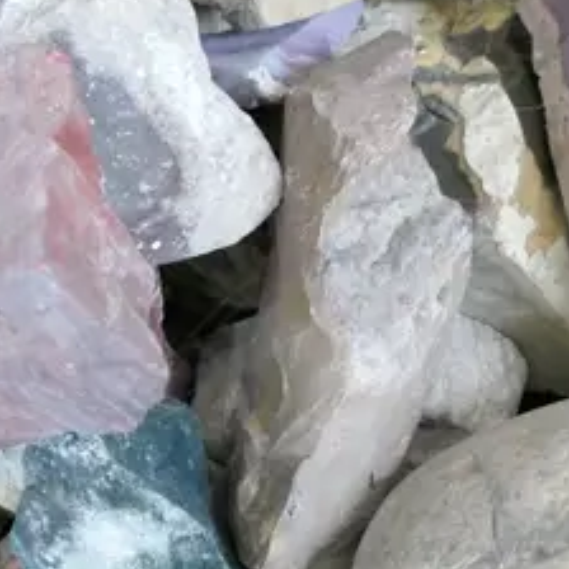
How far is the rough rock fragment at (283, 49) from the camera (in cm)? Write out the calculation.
Edge pixels: (203, 49), (364, 17)
Physical span ~ 4.5 cm
Apparent span = sqrt((364 - 203)**2 + (49 - 17)**2) = 164 px
Focal length ~ 1880 px
Distance = focal length * physical span / apparent span = 1880 * 4.5 / 164 = 51.6 cm
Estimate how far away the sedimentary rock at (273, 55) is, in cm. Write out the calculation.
Edge pixels: (203, 49), (364, 17)
Physical span ~ 4.5 cm
Apparent span = sqrt((364 - 203)**2 + (49 - 17)**2) = 164 px
Distance = focal length * physical span / apparent span = 1880 * 4.5 / 164 = 51.6 cm
